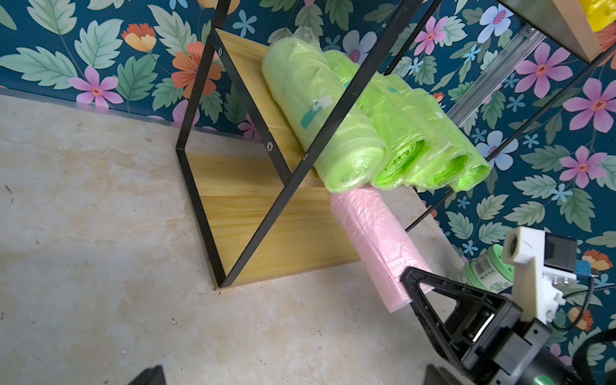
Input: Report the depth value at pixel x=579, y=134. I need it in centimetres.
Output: 59.9 centimetres.
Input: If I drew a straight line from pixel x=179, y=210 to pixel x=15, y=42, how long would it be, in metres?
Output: 0.263 metres.
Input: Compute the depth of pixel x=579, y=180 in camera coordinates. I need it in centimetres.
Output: 59.3 centimetres.
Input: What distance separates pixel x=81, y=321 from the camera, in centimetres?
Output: 24.3 centimetres.
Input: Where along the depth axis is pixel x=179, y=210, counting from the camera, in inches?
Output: 14.4 inches.
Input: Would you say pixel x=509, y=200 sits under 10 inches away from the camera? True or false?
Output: False.
